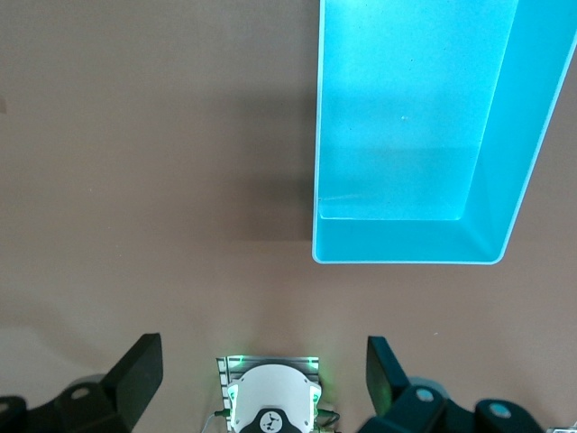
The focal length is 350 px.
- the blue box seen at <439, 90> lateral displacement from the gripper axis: 0.204 m right.
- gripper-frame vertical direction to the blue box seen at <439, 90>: Up.
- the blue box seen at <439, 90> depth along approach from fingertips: 0.301 m.
